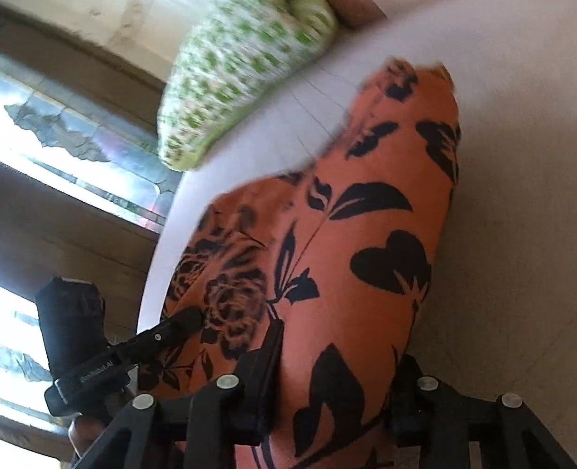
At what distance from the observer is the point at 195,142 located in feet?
1.990

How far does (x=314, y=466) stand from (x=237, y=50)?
1.827 ft

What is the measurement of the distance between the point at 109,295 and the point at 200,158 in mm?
720

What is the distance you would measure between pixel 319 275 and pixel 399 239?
29mm

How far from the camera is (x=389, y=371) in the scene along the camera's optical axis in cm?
7.4

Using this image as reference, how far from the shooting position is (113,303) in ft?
3.252

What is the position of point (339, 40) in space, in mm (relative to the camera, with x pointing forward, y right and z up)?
(463, 86, 372)

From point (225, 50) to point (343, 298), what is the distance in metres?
0.527

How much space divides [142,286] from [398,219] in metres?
1.194

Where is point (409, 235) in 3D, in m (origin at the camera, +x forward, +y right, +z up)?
(0.092, 0.041, 0.000)

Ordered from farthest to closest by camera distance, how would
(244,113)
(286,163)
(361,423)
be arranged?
(244,113) → (286,163) → (361,423)

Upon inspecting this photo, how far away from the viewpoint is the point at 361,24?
44.0 cm

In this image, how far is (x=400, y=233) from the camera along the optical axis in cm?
9.2

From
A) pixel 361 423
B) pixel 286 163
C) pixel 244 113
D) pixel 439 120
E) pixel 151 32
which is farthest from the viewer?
pixel 151 32

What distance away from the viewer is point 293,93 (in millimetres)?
457

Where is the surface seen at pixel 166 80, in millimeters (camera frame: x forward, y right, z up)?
(1114, -575, 699)

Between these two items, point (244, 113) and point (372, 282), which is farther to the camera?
point (244, 113)

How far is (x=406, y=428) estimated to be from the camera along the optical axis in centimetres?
5.8

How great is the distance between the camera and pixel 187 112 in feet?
1.811

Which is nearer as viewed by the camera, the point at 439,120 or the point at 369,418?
the point at 369,418

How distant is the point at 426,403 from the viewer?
64 millimetres

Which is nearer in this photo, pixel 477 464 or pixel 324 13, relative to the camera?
pixel 477 464
